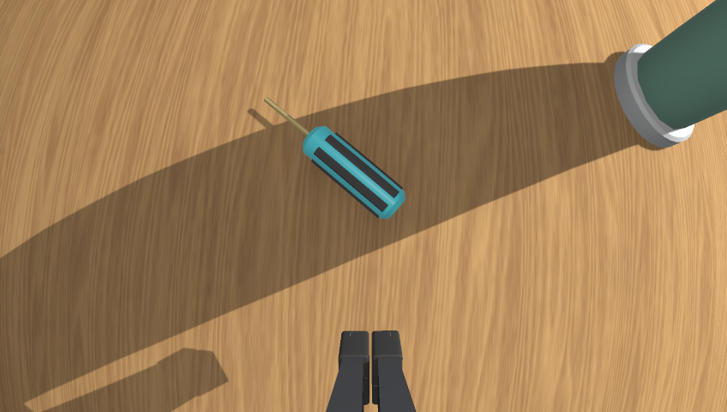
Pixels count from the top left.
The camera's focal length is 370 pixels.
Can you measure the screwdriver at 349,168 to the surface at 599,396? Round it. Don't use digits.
Nine inches.

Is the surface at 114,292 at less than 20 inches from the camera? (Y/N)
Y.

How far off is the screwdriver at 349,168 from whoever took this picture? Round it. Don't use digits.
Eight inches.

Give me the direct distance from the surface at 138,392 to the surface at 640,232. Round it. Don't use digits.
Fourteen inches.

